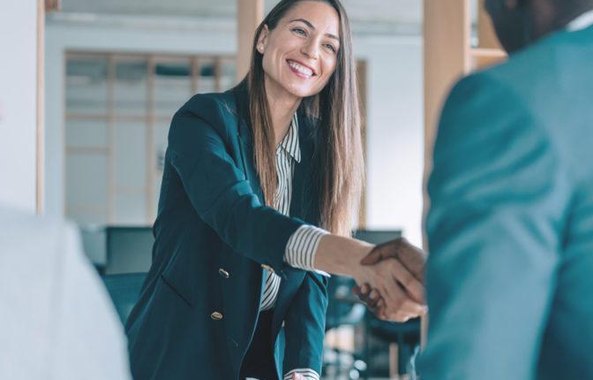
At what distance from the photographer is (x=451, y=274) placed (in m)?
0.73

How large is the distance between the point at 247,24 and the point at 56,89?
260 inches

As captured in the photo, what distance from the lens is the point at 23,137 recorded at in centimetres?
288

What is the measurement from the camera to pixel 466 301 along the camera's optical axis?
2.35ft

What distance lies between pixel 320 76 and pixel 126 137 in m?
9.65

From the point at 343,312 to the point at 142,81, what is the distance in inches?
248

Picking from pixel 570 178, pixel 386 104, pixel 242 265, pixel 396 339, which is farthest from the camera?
pixel 386 104

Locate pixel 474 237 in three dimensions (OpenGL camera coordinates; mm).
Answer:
(158, -42, -711)

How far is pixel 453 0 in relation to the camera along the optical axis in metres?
3.39

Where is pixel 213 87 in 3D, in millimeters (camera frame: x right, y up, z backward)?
(-1135, 1400, -11053)

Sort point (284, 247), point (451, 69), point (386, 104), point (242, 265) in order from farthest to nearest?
point (386, 104) → point (451, 69) → point (242, 265) → point (284, 247)

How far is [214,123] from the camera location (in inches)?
69.3

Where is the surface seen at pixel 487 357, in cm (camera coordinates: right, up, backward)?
(17, -15, -72)

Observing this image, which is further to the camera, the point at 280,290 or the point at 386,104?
the point at 386,104

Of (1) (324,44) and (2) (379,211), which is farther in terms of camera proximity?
(2) (379,211)

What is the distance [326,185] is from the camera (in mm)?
1980

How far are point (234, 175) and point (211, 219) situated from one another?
100 millimetres

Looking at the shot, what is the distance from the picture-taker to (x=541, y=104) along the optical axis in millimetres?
721

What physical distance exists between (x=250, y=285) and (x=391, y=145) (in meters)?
9.32

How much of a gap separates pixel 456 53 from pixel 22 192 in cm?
180

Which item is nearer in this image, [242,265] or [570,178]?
[570,178]

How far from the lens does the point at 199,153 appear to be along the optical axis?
1669 mm

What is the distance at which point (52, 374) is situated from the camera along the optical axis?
67 cm
